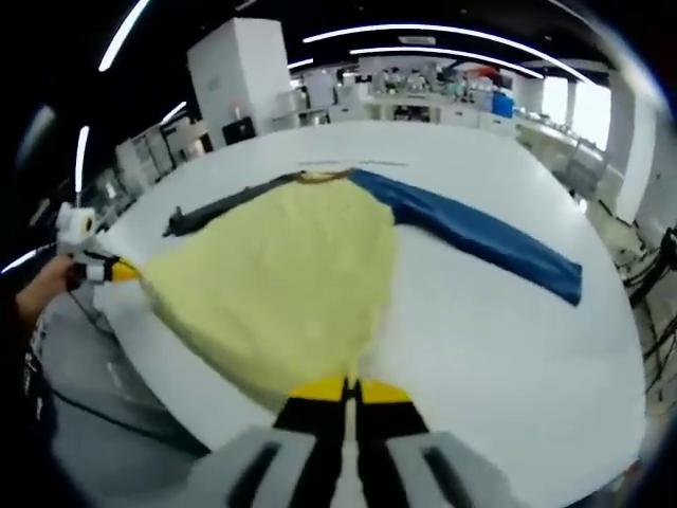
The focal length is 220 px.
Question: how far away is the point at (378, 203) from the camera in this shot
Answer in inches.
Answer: about 12.3 in

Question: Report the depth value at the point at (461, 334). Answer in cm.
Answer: about 16.9 cm

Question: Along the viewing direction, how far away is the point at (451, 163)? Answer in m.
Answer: about 0.441 m

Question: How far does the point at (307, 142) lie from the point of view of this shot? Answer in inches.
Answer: about 27.6 in

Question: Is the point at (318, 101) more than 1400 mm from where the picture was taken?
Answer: yes

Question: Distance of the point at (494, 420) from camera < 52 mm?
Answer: no

